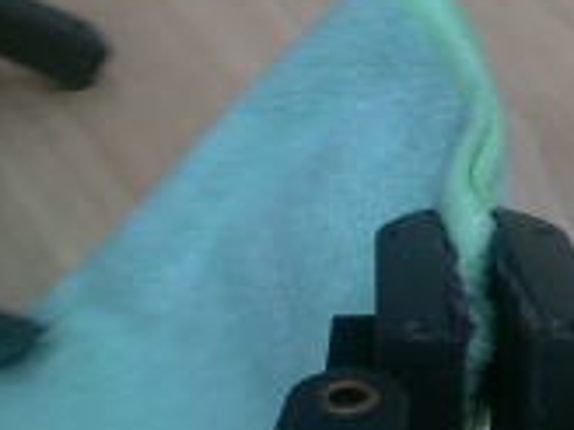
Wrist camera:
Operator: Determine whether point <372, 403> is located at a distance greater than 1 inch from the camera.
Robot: yes
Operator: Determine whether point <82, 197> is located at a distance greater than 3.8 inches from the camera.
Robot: yes
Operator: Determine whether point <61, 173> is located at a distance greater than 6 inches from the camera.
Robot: yes
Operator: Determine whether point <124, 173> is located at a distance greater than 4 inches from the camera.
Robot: yes
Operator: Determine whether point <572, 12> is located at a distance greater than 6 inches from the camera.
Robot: yes
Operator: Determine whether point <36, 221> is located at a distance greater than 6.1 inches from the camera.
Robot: yes
